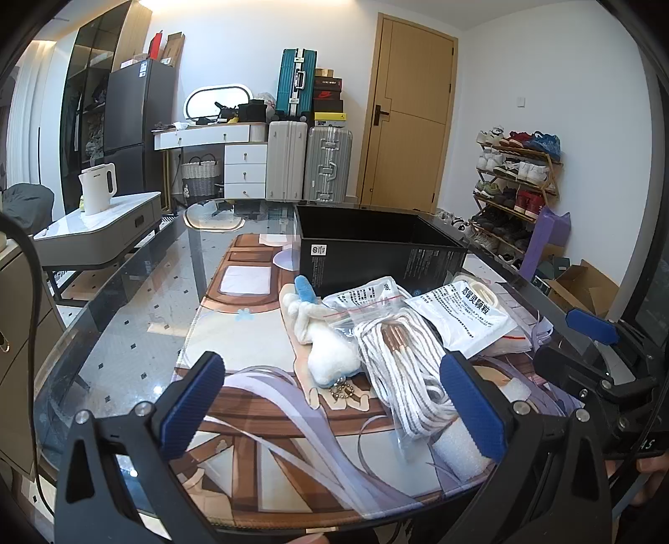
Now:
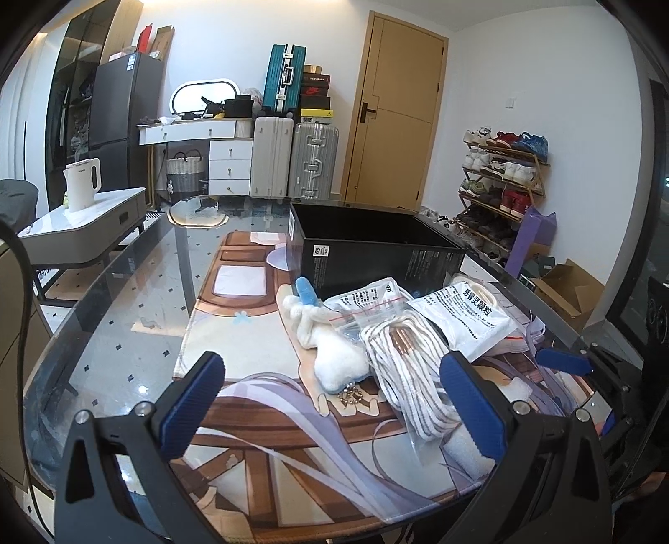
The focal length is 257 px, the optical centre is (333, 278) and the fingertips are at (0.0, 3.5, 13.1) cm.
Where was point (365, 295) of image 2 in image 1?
[362, 293]
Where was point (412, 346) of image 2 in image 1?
[404, 343]
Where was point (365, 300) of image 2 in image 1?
[362, 298]
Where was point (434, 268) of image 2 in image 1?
[434, 266]
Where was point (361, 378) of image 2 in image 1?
[351, 373]
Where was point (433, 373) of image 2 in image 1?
[424, 370]
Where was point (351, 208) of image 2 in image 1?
[359, 209]
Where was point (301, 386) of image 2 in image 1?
[295, 379]
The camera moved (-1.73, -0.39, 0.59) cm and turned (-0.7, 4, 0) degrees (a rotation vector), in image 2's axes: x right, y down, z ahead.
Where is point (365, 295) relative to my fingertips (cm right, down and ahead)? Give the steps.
In image 1: (362, 293)
Lens distortion: small
Corrected for the turn = (362, 293) rotated by (0.7, -4, 0) degrees = (344, 290)
Shift in x = 344 - 365 = -21 px
Pixels from centre = 344 - 333 = 11 px
Depth = (focal length * move right - pixels from centre * move ahead) / shift = (257 * (-1.73) - 11 * 0.59) / (-21) = (-444.61 - 6.49) / (-21) = -451.1 / (-21) = 21.5 cm
Right of the camera = (x - centre x) * depth / focal length = (365 - 333) * 21.5 / 257 = 2.7 cm
Down from the camera = (y - centre y) * depth / focal length = (295 - 278) * 21.5 / 257 = 1.4 cm
Offset = (right, down, depth) - fingertips = (2.7, 1.4, 21.5) - (0.0, 3.5, 13.1) = (2.7, -2.1, 8.4) cm
Between the fingers? no
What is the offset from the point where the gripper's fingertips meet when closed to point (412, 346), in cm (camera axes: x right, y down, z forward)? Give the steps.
In image 1: (404, 343)
Lens distortion: small
Corrected for the turn = (404, 343) rotated by (0.7, -4, 0) degrees = (385, 339)
Shift in x = 385 - 412 = -27 px
Pixels from centre = 385 - 333 = 52 px
Depth = (focal length * move right - pixels from centre * move ahead) / shift = (257 * (-1.73) - 52 * 0.59) / (-27) = (-444.61 - 30.68) / (-27) = -475.29 / (-27) = 17.6 cm
Right of the camera: about 5.7 cm
Down from the camera: about 4.9 cm
Offset = (right, down, depth) - fingertips = (5.7, 4.9, 17.6) - (0.0, 3.5, 13.1) = (5.7, 1.4, 4.5) cm
Between the fingers? no
